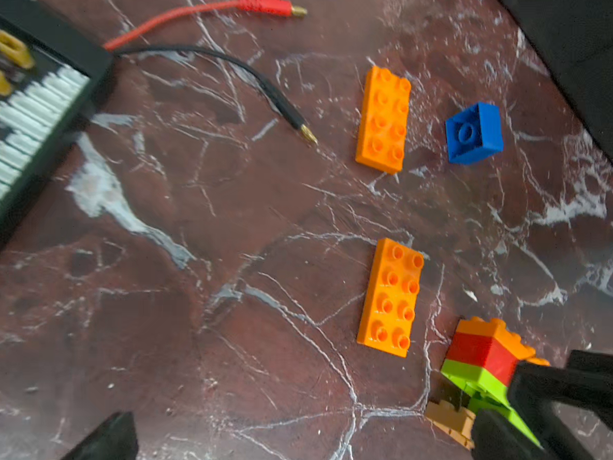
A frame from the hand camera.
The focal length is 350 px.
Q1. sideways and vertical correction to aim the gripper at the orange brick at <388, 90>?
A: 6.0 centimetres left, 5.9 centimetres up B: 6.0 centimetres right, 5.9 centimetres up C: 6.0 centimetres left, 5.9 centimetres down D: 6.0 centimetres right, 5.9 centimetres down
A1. B

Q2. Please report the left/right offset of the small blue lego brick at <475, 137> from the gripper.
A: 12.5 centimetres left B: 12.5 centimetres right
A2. B

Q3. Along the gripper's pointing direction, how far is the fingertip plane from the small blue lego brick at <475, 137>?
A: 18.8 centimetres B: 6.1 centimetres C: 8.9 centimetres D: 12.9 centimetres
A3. A

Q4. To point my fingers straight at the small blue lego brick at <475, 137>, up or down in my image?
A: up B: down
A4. A

